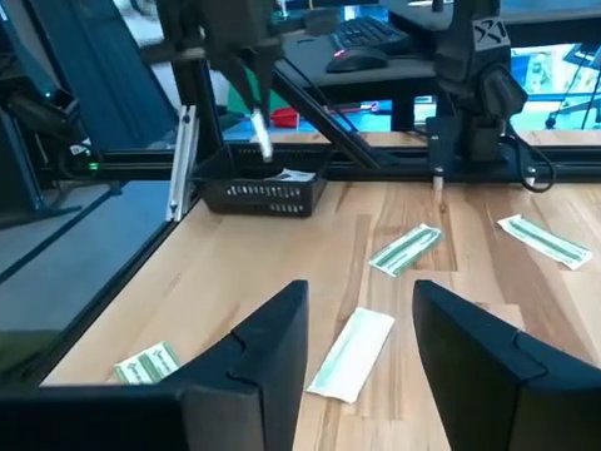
Along the optical axis, the spot at (109, 221) is offset behind the spot at (103, 258) by 32cm.
Between the spot at (584, 70) and the spot at (21, 282), the one more in the foreground is the spot at (21, 282).
The estimated depth of the spot at (332, 199) from the camera is 51cm.
In this image, the depth of the spot at (303, 355) is roughly 9cm.
distance from the spot at (332, 199) to the spot at (109, 221) is roughly 205cm
